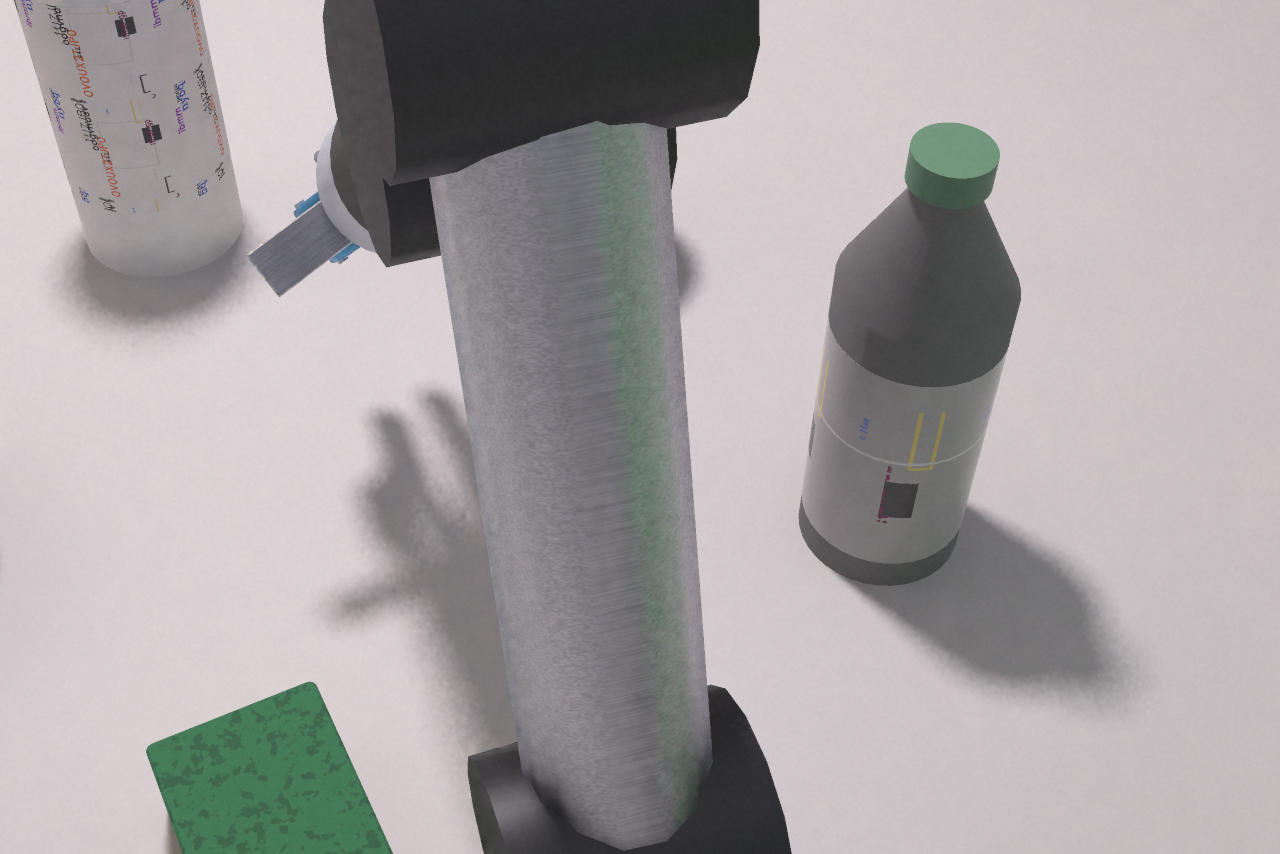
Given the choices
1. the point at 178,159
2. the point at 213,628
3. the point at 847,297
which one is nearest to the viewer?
the point at 847,297

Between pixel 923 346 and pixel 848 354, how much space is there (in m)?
0.033

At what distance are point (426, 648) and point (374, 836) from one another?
0.363ft

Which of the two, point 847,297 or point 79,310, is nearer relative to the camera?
point 847,297

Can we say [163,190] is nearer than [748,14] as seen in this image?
No

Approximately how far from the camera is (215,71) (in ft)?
2.938

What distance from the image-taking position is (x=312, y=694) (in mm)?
581

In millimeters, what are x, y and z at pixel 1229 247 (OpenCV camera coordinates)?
(295, -90, 816)

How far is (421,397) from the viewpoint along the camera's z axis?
73.5cm

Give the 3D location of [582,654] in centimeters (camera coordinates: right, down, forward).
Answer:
(-1.4, 5.4, 38.7)

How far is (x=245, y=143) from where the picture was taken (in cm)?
85.4

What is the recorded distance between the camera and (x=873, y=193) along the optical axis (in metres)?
0.838

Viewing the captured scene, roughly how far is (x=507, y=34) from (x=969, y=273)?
0.974 feet

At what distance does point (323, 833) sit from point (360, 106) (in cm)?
29.2

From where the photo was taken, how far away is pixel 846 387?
0.602 m

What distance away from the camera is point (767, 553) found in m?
0.679

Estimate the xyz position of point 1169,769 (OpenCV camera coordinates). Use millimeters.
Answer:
(199, 129, 615)

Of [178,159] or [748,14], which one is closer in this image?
[748,14]

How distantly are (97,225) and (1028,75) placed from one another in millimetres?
503

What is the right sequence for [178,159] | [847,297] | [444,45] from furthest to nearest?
[178,159] > [847,297] > [444,45]

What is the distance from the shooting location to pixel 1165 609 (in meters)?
0.665

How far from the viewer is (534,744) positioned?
0.413m

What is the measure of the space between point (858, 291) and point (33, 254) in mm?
432
